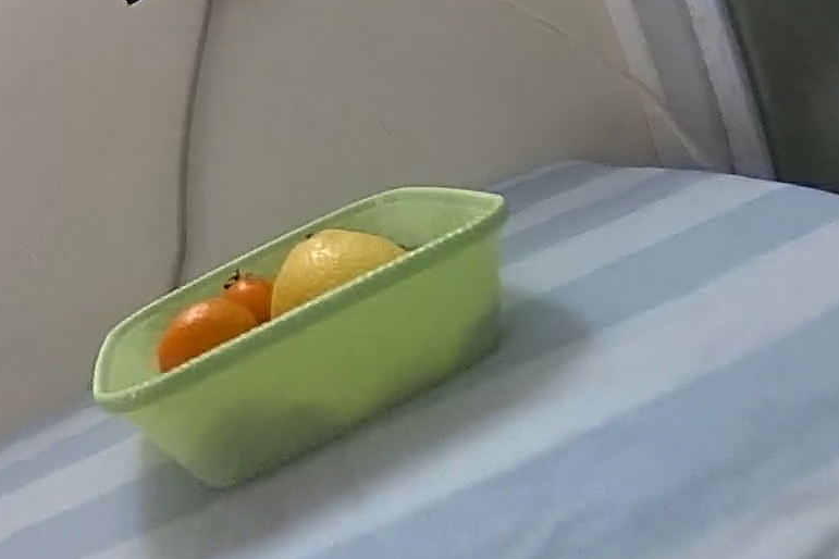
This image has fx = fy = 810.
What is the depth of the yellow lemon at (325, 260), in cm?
32.1
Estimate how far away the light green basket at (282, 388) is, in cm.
27.7
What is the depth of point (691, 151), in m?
0.571
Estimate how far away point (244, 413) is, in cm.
26.0
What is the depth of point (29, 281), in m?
0.534
